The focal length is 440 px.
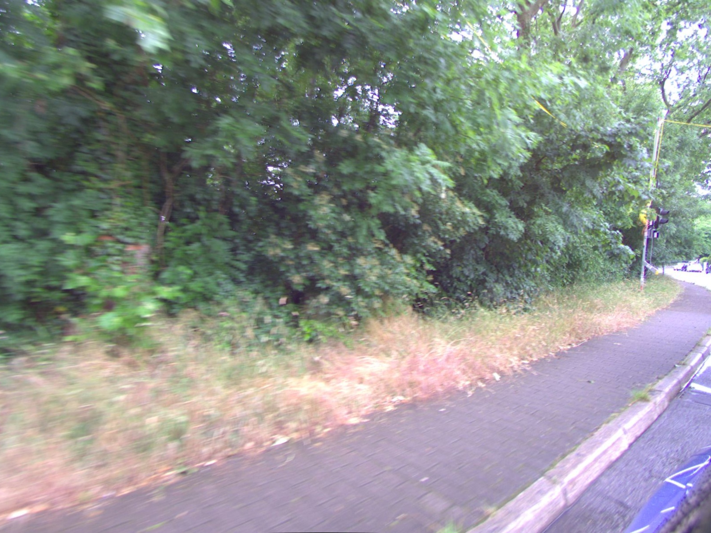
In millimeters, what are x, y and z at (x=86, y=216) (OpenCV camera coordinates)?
(-2461, -439, 3879)

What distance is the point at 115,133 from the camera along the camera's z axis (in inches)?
163

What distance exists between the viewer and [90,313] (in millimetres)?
3746

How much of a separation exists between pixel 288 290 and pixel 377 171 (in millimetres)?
2709

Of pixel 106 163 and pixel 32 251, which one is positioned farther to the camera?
pixel 106 163

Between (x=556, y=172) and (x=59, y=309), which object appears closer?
(x=59, y=309)

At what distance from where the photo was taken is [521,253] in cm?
974

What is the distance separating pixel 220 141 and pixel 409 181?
1749 millimetres

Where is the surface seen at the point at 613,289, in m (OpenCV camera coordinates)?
(7.10, 0.61, 12.74)

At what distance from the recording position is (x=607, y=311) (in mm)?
8627

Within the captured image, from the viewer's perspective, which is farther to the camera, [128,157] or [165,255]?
[165,255]

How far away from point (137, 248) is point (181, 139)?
1143mm

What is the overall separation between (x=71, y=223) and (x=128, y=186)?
68cm

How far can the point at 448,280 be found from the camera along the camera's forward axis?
8898 millimetres

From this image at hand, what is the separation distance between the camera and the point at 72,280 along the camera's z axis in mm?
3457

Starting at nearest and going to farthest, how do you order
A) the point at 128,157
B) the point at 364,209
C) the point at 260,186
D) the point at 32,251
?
the point at 32,251 < the point at 128,157 < the point at 260,186 < the point at 364,209

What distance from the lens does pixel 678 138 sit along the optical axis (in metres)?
17.3

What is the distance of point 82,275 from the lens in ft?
11.6

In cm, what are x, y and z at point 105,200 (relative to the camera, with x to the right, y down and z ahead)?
(-238, -60, 405)

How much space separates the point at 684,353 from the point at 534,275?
395 centimetres

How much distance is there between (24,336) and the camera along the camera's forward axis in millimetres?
3632

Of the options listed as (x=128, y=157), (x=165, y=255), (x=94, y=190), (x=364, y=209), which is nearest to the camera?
(x=94, y=190)

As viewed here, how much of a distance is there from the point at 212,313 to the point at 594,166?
676cm
